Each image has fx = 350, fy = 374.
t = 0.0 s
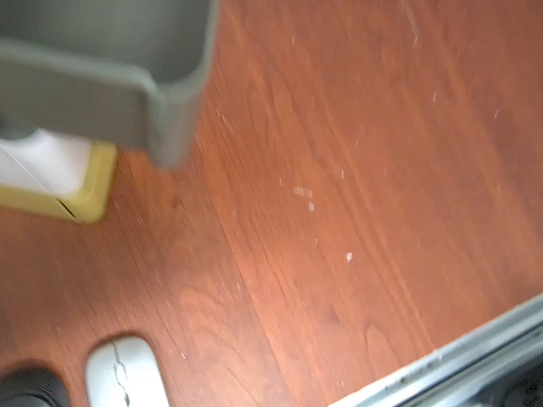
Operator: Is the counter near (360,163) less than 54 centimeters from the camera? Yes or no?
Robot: yes
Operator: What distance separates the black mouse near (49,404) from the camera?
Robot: 20.9 centimeters
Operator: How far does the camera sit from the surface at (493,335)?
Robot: 37.2 centimeters
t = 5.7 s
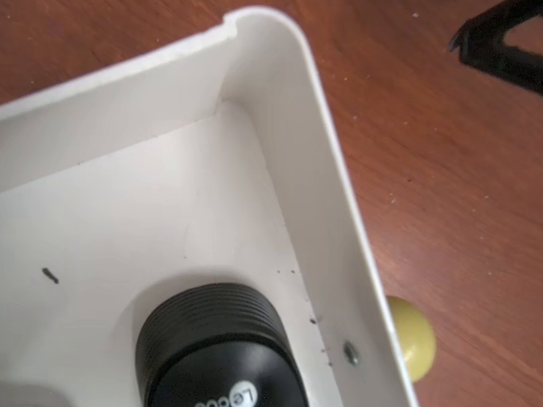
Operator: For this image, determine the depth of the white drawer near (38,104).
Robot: 7.8 centimeters
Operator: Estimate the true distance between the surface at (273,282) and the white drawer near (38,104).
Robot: 10.8 centimeters
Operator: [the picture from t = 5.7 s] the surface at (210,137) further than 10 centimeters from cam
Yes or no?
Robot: yes
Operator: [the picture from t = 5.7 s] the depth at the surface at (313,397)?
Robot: 15.8 centimeters
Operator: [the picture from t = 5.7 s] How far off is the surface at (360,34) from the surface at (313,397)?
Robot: 19.4 centimeters
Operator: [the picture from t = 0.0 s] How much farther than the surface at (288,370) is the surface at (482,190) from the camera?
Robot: 11.4 centimeters
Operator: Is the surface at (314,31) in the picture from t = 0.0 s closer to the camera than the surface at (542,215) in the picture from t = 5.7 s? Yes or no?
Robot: no
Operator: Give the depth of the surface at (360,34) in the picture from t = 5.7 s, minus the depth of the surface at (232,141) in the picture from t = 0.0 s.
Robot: -10.5 centimeters
